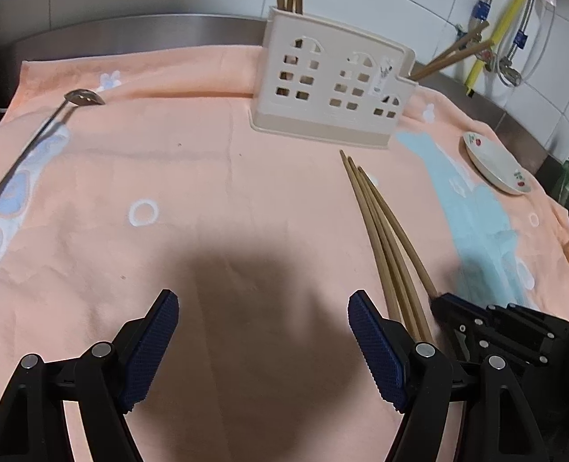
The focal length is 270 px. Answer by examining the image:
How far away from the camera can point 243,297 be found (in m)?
0.174

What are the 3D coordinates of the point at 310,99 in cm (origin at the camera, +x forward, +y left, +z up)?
(27.9, -3.1, 14.5)

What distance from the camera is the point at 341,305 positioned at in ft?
0.613

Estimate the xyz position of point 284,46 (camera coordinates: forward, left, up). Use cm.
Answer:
(22.9, -0.4, 18.2)

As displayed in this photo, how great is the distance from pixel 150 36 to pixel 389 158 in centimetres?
36.7

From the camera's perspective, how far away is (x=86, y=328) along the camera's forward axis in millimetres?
128

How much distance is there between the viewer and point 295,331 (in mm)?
167

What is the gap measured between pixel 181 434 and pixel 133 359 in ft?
0.276

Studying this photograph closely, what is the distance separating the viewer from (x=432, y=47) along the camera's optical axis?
376mm

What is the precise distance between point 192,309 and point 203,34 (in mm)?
343

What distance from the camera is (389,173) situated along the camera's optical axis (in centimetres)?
31.7

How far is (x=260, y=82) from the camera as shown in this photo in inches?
10.56

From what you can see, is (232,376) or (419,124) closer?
(232,376)

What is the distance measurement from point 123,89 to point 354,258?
349 millimetres

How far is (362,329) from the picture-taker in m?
0.101

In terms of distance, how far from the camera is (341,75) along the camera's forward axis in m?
0.258

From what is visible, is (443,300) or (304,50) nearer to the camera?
(443,300)

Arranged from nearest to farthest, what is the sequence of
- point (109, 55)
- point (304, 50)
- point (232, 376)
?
point (232, 376) → point (304, 50) → point (109, 55)

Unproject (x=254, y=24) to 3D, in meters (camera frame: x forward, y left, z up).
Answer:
(0.294, 0.035, 0.280)

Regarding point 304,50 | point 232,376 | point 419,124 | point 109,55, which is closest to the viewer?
point 232,376

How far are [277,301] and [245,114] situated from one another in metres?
0.244

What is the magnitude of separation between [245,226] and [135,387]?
0.513ft

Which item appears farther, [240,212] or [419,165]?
[419,165]
